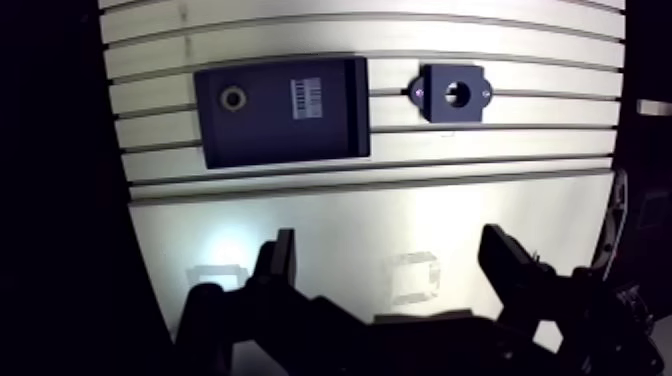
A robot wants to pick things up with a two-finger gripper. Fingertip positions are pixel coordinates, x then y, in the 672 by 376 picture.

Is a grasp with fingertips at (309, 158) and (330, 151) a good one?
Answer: No

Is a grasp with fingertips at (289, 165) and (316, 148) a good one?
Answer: No

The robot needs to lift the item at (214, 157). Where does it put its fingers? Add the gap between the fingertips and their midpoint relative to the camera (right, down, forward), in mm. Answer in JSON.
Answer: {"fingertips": [[287, 147], [289, 168]], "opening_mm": 27, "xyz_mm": [-43, -44, 495]}

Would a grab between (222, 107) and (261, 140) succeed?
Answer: No

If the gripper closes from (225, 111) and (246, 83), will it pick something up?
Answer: Yes

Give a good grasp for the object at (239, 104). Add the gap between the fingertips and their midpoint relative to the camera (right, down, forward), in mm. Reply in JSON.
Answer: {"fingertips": [[223, 79], [247, 113]], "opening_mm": 54, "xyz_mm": [-108, -120, 464]}

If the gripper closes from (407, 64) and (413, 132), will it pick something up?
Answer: No

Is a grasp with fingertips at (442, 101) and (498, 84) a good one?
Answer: No

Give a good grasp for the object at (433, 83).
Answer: [[452, 126], [453, 59]]

